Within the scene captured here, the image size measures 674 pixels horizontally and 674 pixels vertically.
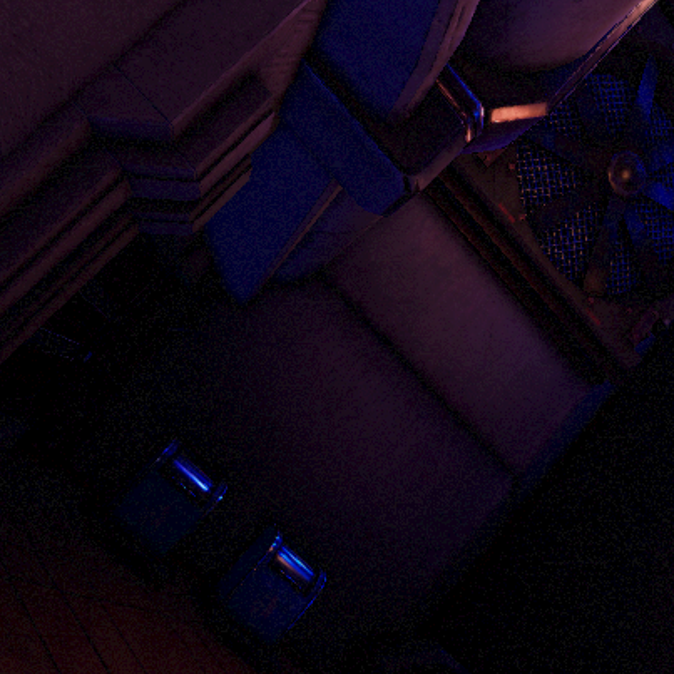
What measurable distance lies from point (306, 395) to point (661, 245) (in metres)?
5.95

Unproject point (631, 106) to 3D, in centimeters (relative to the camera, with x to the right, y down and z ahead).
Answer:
(418, -320, 822)

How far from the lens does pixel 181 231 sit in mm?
2443

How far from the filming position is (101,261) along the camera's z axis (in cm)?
229

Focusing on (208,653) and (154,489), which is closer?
(208,653)

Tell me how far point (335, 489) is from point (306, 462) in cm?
56

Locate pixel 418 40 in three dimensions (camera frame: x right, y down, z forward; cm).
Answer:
(25, -91, 183)

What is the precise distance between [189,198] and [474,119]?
4.11ft

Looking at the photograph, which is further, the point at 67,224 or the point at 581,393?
the point at 581,393

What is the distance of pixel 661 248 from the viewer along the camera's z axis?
337 inches

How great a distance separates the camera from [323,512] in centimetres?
718

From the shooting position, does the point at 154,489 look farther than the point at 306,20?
Yes

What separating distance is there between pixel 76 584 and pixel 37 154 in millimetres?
3579

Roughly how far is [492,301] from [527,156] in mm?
2051

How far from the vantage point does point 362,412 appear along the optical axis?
294 inches

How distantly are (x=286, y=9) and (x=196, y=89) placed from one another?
39cm

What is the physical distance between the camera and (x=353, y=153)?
2.44 meters

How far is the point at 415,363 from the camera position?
25.5ft

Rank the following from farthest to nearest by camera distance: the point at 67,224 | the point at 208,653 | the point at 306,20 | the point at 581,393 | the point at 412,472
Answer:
the point at 581,393 → the point at 412,472 → the point at 208,653 → the point at 306,20 → the point at 67,224

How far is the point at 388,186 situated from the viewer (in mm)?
2435

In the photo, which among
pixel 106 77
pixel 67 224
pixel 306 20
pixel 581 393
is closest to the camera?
pixel 106 77

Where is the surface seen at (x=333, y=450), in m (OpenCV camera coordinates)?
(-0.05, 1.62, 7.30)

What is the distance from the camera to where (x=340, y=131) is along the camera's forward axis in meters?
2.39
